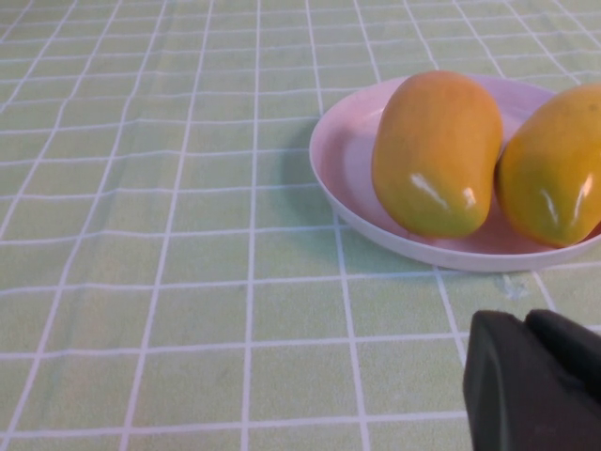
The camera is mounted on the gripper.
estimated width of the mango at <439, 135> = 6.2 cm
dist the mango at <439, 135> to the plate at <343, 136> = 10.5 cm
